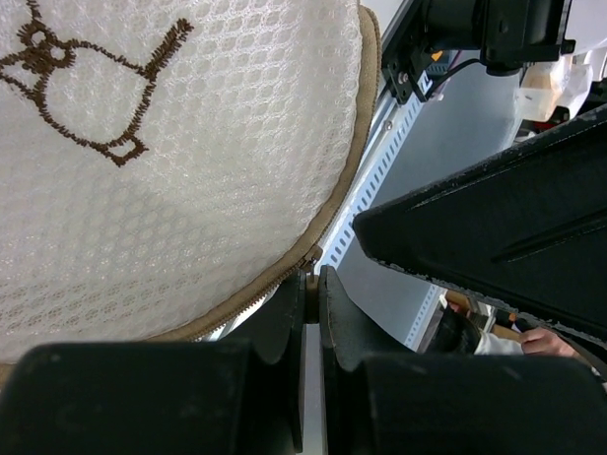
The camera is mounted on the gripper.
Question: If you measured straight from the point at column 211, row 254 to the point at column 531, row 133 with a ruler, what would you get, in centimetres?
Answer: 119.4 centimetres.

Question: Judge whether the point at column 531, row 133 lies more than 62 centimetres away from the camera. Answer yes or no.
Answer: Yes.

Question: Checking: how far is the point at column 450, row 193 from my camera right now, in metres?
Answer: 0.099 metres.

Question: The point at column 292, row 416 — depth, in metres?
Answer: 0.062 metres.

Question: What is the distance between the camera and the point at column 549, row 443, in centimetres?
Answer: 2.9 centimetres.

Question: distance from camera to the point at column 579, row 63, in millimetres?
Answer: 863 millimetres.

